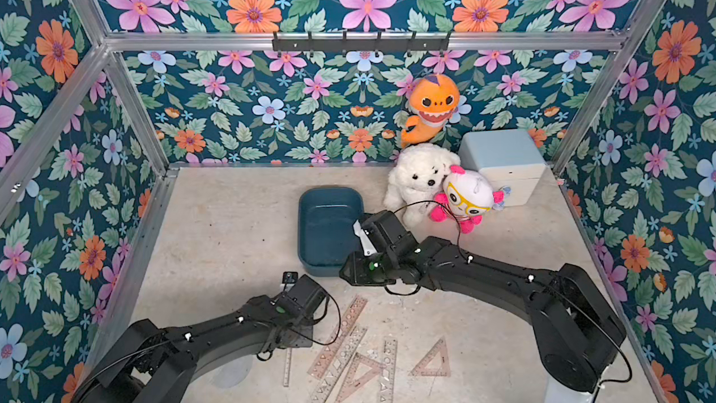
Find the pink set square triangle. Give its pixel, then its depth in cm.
(363, 369), 86.1 cm
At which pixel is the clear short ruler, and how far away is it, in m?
(388, 360), 0.873 m
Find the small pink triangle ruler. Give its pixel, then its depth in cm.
(435, 363), 87.3 cm
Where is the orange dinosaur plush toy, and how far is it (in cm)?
(435, 98), 98.3 cm
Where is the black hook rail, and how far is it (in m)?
(310, 45), 0.935 m
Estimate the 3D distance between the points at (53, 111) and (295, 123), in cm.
57.0
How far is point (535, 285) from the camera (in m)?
0.524
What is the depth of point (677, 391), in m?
0.848
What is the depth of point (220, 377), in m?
0.853
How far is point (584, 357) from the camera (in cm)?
47.9
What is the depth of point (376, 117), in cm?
114.6
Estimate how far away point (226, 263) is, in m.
1.025
